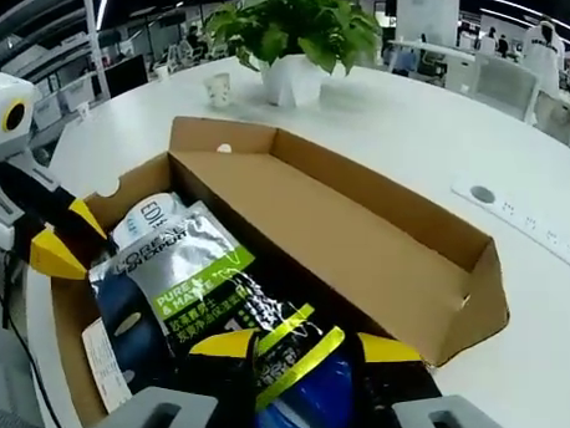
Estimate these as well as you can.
Query: What's the spatial distance between pixel column 478, row 117 and pixel column 500, row 208? Use centimetres. Round it.
Result: about 42 centimeters
Query: Depth of pixel column 500, row 208 from the viewer? Use centimetres. Round it.
Result: about 27 centimeters
Query: Which sits closer to the camera, pixel column 143, row 376 or pixel column 305, row 228, in this frame?
Result: pixel column 143, row 376
Query: Which of these is closer to the viewer: pixel column 324, row 230 or pixel column 303, row 6?
Result: pixel column 324, row 230
Query: Estimate the distance from the camera to pixel column 478, row 117. Use centimetres. Round it.
Result: about 53 centimeters
Query: What distance is pixel column 370, row 31 from the camera at? Use centimetres. Round it.
Result: about 43 centimeters
Query: How far is pixel column 303, row 6 from pixel column 143, row 376? Use centimetres. Round it.
Result: about 58 centimeters
